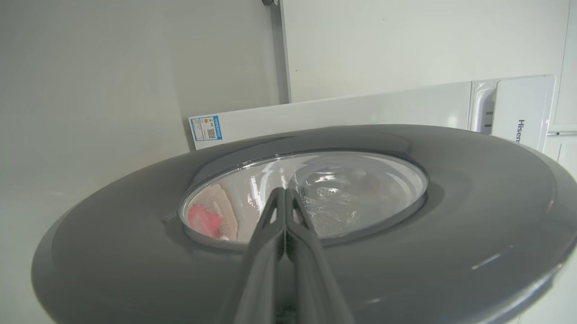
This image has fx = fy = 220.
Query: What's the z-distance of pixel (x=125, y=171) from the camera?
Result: 468 millimeters
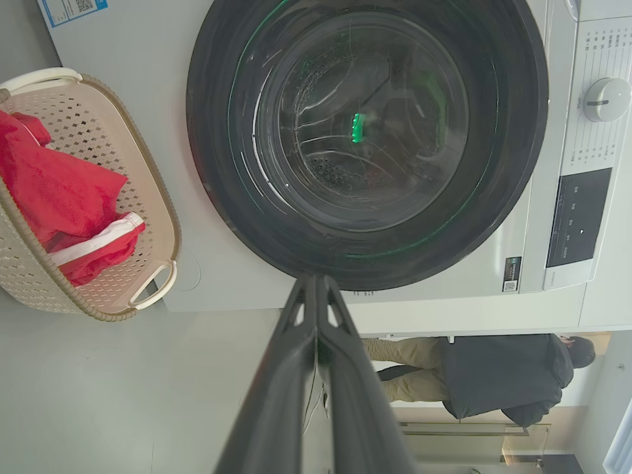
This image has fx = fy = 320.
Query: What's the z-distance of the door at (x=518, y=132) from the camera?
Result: 393 millimeters
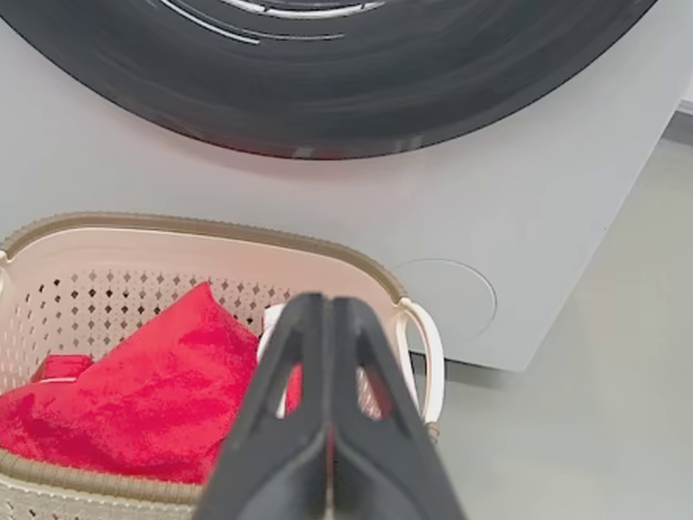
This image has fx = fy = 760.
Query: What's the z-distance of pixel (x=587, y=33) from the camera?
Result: 405 millimeters
